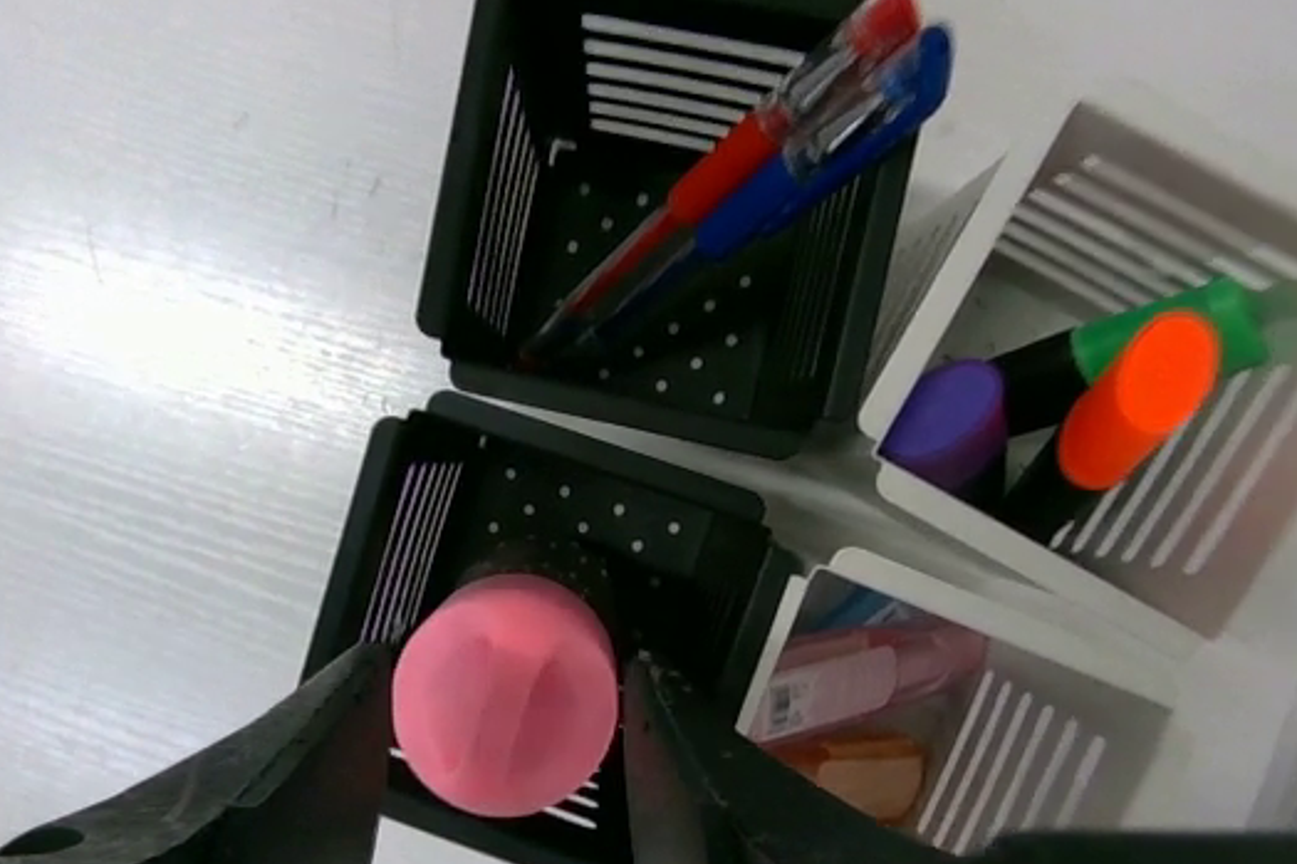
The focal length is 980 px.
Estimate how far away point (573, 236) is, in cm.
28.5
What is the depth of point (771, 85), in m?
0.205
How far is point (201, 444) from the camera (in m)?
0.303
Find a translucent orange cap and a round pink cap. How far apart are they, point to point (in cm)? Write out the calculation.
Translucent orange cap: at (1159, 377), depth ≈ 18.4 cm
Round pink cap: at (506, 679), depth ≈ 16.7 cm
Difference in the image plane ≈ 13.6 cm
Depth difference = 18.4 − 16.7 = 1.7 cm
Distance = √(difference in the image plane² + depth difference²) = √(13.6² + 1.7²) = 13.7 cm
